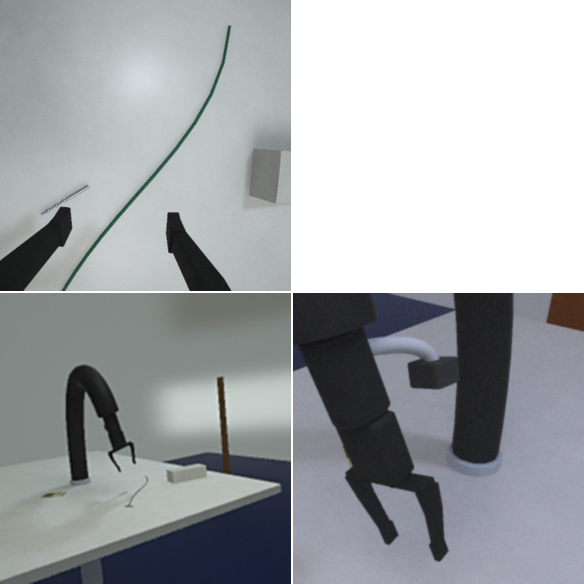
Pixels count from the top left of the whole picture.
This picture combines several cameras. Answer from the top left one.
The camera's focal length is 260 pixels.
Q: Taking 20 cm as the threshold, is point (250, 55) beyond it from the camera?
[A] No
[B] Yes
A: [B]
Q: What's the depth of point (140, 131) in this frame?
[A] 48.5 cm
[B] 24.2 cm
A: [B]
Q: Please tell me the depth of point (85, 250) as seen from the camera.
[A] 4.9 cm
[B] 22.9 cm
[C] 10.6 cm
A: [B]
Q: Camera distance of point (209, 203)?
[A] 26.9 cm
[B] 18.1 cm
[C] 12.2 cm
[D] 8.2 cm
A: [A]
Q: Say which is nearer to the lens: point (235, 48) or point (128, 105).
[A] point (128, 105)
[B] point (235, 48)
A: [A]
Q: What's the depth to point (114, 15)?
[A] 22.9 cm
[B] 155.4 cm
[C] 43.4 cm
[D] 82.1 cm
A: [A]
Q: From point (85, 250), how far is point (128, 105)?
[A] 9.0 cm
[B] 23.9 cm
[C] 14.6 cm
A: [C]
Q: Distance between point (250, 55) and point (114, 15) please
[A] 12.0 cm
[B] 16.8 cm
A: [B]
